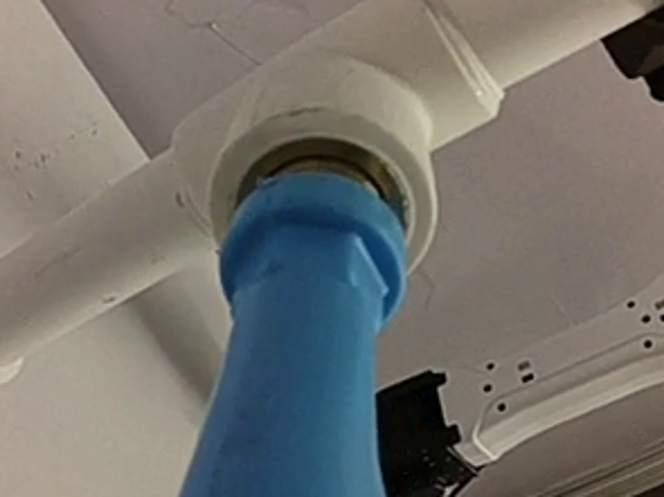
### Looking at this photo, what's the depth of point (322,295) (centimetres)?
10.0 cm

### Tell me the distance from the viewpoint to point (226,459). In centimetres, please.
7.8 cm

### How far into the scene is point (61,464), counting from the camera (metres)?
0.428 m

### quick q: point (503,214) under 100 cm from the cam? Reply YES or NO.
YES

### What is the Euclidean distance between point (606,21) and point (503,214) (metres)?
0.562 m

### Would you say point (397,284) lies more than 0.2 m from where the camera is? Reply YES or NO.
NO

